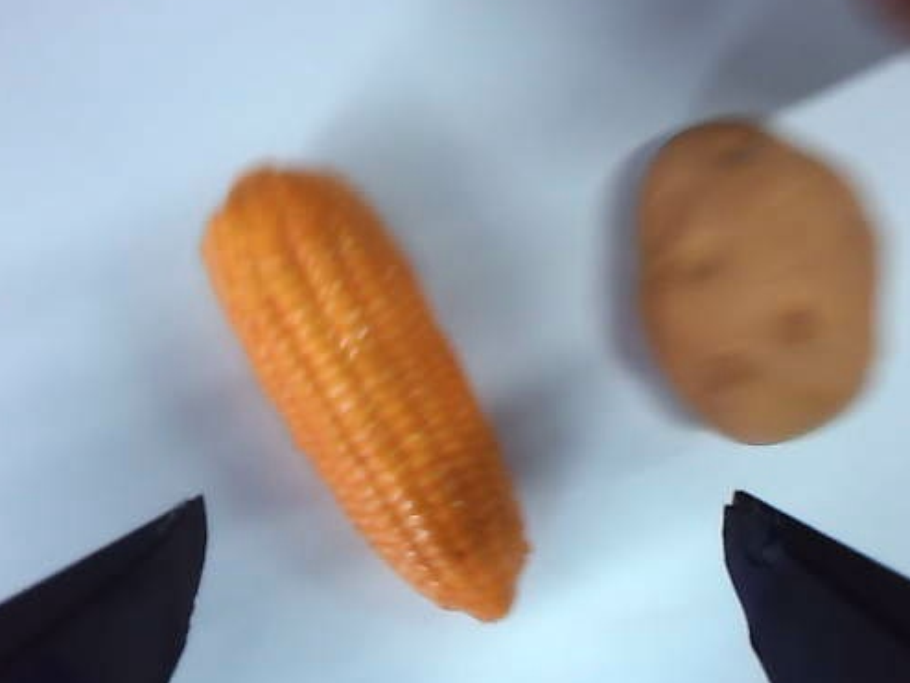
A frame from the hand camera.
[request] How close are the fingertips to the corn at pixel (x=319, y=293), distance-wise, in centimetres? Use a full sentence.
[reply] The distance from the fingertips to the corn at pixel (x=319, y=293) is 9.5 centimetres.
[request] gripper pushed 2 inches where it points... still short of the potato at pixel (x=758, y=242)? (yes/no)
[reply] yes
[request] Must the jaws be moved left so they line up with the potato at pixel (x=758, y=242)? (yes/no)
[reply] no
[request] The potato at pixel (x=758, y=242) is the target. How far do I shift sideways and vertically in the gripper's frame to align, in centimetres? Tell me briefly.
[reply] You'd move 7.7 centimetres right and 2.2 centimetres up.
